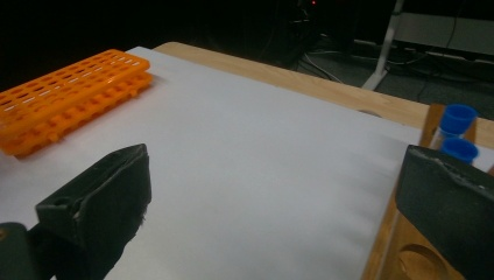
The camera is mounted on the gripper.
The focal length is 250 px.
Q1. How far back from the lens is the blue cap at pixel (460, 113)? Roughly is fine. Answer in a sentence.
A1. Its depth is about 0.16 m.

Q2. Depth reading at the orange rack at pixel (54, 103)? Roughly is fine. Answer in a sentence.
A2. The camera is 0.36 m from the orange rack at pixel (54, 103).

